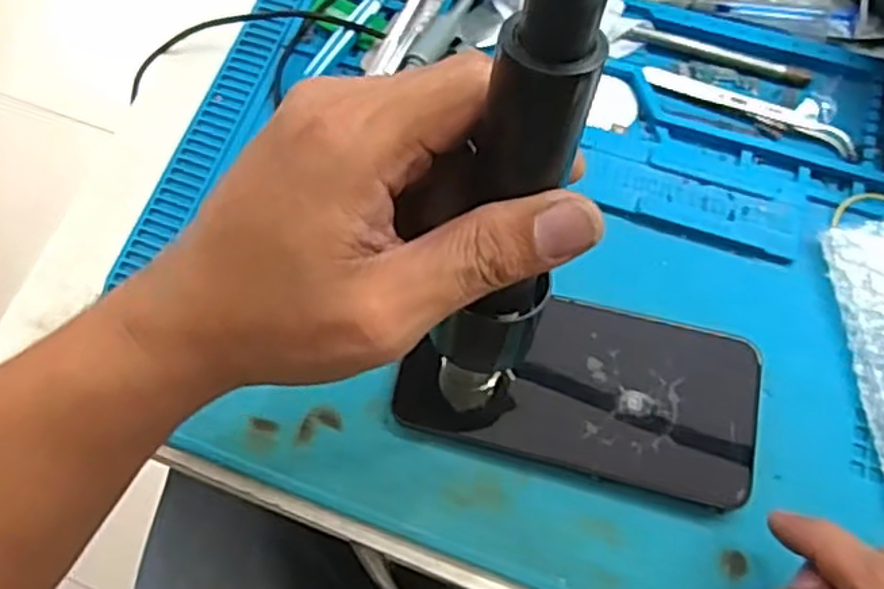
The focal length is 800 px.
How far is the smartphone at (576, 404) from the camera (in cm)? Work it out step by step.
Edge pixels: (408, 355), (756, 441)
Real size across the view ≈ 16.8 cm
Size in pixels = sqrt((756 - 408)^2 + (441 - 355)^2) = 358 px
Distance from the camera = focal length * real size / size in pixels = 800 * 16.8 / 358 = 37.5 cm
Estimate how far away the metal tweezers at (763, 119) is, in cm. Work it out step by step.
Edge pixels: (642, 69), (855, 148)
Real size across the view ≈ 12.4 cm
Size in pixels = sqrt((855 - 642)^2 + (148 - 69)^2) = 227 px
Distance from the camera = focal length * real size / size in pixels = 800 * 12.4 / 227 = 43.7 cm
